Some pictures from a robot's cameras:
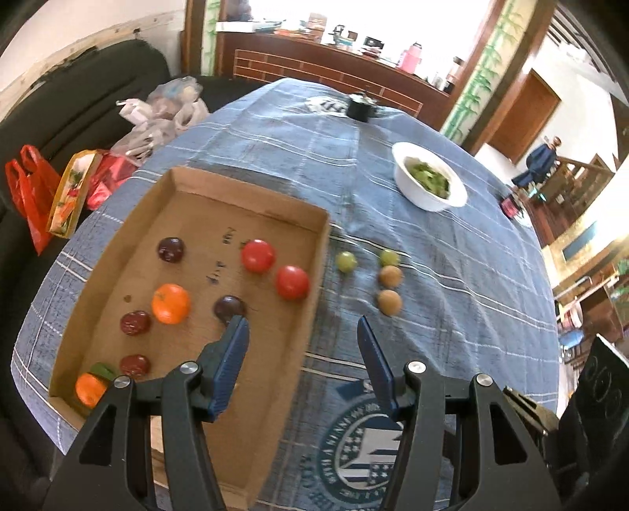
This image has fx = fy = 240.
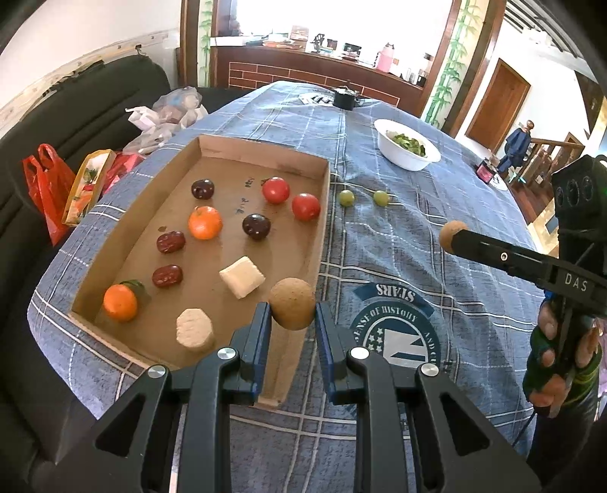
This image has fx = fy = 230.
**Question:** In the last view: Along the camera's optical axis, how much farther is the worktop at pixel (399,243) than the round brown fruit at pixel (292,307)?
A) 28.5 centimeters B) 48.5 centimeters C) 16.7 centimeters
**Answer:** C

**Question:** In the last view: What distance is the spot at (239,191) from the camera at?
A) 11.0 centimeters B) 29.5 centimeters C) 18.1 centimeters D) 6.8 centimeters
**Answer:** B

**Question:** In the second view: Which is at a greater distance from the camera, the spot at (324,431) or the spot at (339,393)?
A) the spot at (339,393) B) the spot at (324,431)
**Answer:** B

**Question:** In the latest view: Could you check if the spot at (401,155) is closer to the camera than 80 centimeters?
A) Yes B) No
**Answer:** A

